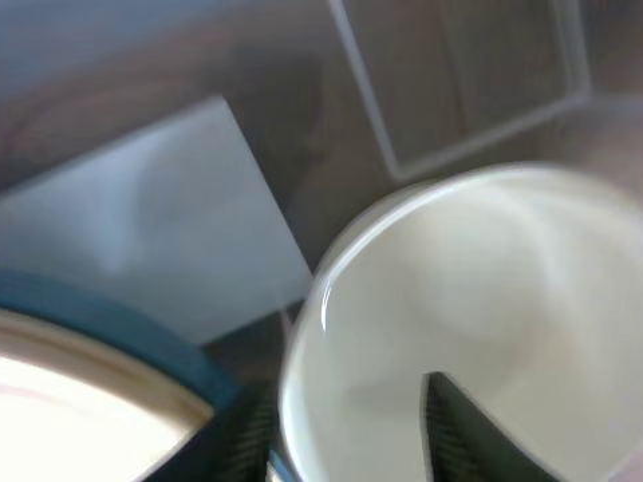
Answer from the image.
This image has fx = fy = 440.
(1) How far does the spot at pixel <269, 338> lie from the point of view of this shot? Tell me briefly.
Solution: Somewhere near 0.160 m.
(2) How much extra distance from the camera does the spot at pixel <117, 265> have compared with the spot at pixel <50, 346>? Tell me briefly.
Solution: 0.054 m.
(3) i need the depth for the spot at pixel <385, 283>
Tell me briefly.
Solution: Estimated at 0.153 m.
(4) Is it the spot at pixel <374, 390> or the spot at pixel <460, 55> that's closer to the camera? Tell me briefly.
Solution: The spot at pixel <460, 55>, I think.
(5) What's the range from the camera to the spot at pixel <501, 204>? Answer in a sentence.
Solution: It's about 0.146 m away.
